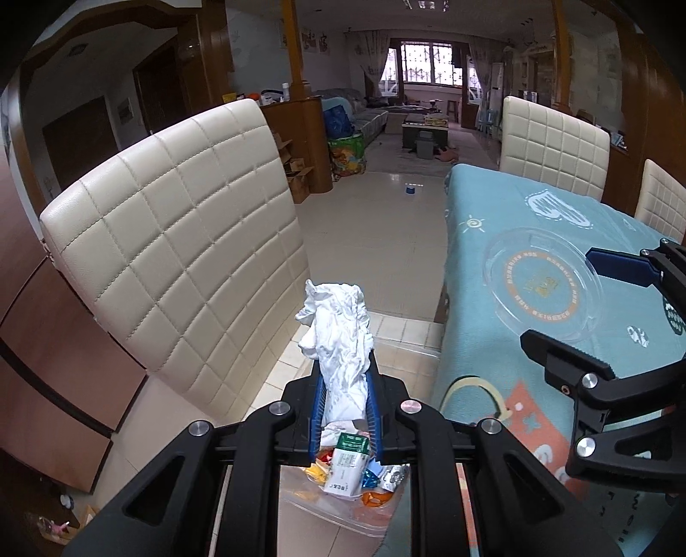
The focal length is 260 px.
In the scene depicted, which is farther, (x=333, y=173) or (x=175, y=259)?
(x=333, y=173)

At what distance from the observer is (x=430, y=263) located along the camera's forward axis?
1.42 metres

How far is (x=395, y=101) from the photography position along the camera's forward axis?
14.594 ft

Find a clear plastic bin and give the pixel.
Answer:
[343,501]

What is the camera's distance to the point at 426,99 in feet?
14.21

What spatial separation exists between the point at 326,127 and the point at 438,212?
140.0cm

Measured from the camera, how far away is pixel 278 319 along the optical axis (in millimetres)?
538

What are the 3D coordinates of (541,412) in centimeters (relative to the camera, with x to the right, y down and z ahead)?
(15.8, 9.7, 14.9)

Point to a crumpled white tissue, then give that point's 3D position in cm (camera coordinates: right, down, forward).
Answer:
[339,339], at (-0.2, 1.9, 10.3)

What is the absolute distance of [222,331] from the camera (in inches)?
15.22

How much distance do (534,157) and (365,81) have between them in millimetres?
5494

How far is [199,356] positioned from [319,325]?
0.32 metres

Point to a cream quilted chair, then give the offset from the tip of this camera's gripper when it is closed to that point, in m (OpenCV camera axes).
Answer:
[180, 257], offset (-0.213, -0.079, 0.166)

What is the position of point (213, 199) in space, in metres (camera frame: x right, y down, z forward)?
(-0.186, -0.132, 0.329)

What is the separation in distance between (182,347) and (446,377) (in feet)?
1.07

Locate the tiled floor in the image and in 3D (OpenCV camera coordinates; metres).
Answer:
(377, 240), at (0.209, -0.315, 1.612)

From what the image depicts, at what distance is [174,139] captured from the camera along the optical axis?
10.04 inches

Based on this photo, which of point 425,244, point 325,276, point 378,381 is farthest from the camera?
point 425,244

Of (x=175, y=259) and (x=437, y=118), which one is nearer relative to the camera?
(x=175, y=259)

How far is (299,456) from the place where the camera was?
0.06m

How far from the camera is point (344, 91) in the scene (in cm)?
386.0
